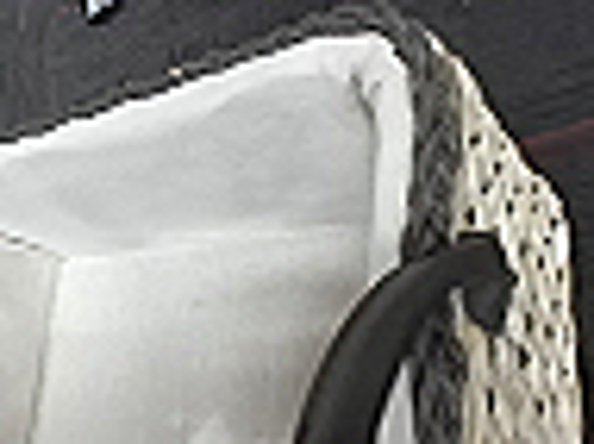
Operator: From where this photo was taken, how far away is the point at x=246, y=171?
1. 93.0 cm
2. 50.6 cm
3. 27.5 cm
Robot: 3. 27.5 cm
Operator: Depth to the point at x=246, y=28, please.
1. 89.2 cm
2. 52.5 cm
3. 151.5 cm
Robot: 1. 89.2 cm
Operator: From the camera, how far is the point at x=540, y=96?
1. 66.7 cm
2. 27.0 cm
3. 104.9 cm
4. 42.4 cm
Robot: 1. 66.7 cm
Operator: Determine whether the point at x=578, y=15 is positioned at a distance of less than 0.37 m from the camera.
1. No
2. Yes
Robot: 1. No
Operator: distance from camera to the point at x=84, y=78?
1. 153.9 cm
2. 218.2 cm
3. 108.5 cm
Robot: 3. 108.5 cm
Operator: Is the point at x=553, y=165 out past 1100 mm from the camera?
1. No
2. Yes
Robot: 1. No
